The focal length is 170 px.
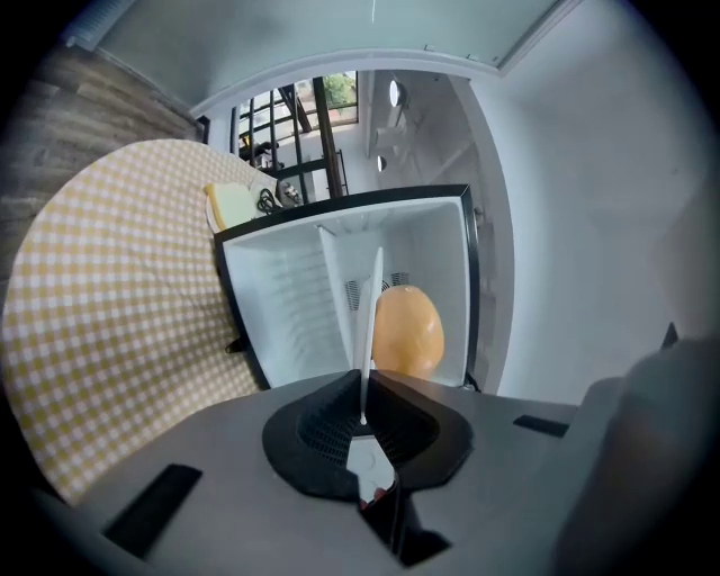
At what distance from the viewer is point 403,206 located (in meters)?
0.25

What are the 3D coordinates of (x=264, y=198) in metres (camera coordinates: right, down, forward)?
(-0.296, -0.273, 0.448)

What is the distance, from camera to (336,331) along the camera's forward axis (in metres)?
0.50

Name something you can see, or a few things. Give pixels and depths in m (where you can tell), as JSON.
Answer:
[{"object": "bun", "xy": [406, 330], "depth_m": 0.120}, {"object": "plate", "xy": [368, 311]}]

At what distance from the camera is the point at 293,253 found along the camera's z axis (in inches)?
17.51

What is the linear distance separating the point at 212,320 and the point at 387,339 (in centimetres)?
32.5

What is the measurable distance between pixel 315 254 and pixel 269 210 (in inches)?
9.09

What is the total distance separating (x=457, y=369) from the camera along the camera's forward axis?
32.7 centimetres

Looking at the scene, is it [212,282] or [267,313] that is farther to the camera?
[267,313]

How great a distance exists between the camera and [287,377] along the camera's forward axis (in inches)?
14.24

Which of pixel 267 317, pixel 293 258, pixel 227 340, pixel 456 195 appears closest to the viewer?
pixel 456 195

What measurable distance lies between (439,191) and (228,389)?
0.52 m

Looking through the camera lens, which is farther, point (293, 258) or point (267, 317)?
point (293, 258)

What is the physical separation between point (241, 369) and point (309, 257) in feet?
1.05

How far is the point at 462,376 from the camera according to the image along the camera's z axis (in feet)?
1.03

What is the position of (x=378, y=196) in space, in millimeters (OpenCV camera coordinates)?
(27, -141, 244)

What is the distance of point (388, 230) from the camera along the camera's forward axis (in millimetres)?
447

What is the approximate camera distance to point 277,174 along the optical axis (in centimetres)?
93.9
